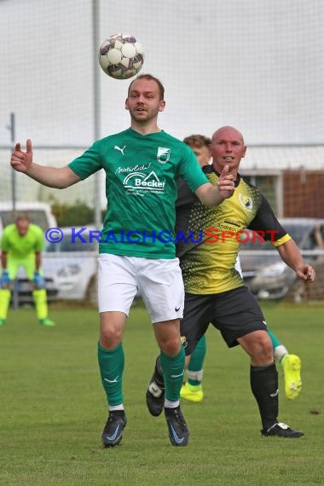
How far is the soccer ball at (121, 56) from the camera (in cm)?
1454.7
